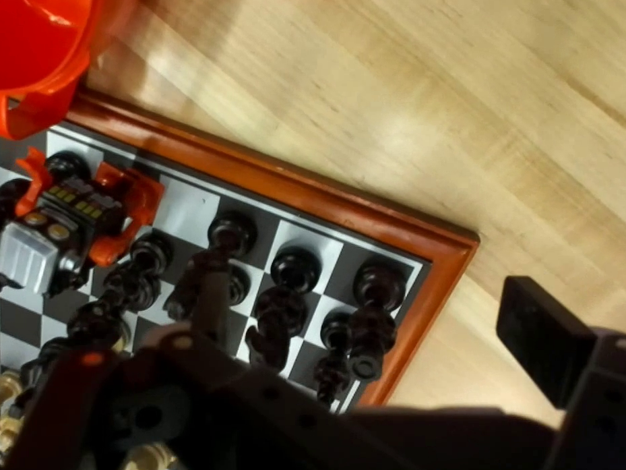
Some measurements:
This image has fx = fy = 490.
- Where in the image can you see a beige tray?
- Not found
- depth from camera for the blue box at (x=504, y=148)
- Blue box not visible
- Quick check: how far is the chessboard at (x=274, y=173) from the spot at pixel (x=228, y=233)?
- Approximately 4.5 cm
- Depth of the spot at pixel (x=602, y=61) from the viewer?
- Approximately 24.2 cm
